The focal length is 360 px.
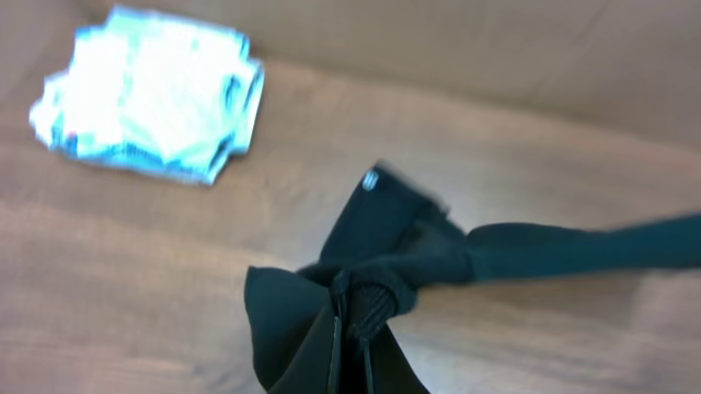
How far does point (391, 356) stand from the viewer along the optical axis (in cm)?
6.6

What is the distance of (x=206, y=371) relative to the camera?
0.461 metres

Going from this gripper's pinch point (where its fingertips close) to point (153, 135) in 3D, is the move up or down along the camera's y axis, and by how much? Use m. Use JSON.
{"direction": "up", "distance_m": 0.120}

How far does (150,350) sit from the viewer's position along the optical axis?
1.526ft

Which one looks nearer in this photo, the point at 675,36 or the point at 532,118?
the point at 675,36

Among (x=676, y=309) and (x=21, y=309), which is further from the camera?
(x=676, y=309)

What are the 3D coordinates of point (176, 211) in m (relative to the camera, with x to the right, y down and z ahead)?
(-0.269, 0.021, 0.544)

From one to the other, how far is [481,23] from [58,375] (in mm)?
758

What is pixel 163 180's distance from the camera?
1.850ft

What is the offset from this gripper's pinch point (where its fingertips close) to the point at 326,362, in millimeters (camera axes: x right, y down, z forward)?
(-4, -4, -31)

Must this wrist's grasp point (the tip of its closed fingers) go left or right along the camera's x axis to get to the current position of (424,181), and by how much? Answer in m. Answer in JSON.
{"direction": "right", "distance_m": 0.123}

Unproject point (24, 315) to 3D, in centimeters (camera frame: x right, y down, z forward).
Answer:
(-43.6, 15.7, 46.9)

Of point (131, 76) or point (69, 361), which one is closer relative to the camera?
point (69, 361)

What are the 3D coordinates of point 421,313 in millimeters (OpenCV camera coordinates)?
(99, 168, 515)

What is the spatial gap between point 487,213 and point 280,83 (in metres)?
0.436

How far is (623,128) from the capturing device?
26.54 inches

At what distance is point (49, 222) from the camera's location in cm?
52.2

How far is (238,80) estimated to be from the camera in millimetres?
548

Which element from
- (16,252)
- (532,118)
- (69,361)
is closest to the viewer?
(69,361)

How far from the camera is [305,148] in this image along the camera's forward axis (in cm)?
60.9

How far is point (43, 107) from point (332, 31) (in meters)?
0.461

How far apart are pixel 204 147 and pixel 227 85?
109 mm

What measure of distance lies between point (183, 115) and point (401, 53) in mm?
372

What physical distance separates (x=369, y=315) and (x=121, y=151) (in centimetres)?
55.6

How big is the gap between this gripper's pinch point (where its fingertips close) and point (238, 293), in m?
0.451

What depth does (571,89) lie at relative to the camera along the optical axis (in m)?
0.619

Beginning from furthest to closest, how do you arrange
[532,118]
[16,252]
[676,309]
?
[532,118]
[676,309]
[16,252]
